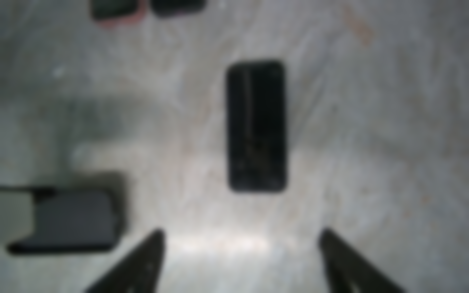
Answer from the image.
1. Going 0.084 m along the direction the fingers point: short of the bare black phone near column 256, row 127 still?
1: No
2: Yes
2: Yes
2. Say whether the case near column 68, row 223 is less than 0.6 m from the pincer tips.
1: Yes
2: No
1: Yes
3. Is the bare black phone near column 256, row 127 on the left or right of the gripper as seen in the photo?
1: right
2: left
1: right
